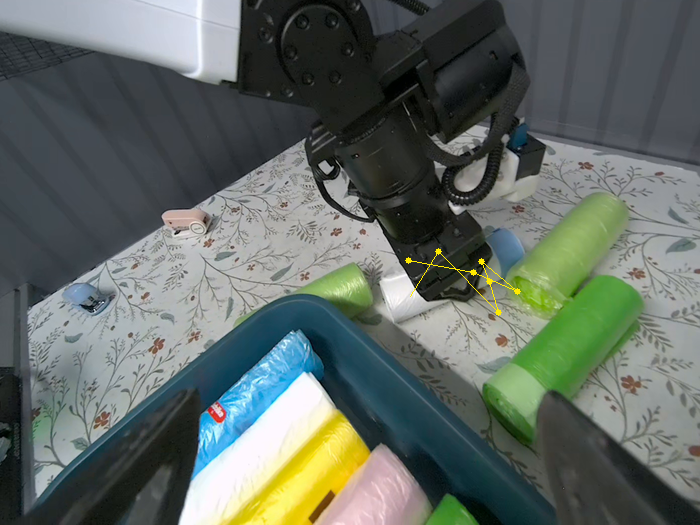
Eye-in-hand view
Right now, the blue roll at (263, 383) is 0.214 metres from the gripper tips.
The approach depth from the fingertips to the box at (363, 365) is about 0.132 metres.
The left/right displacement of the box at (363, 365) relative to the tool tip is 0.008 metres to the left.
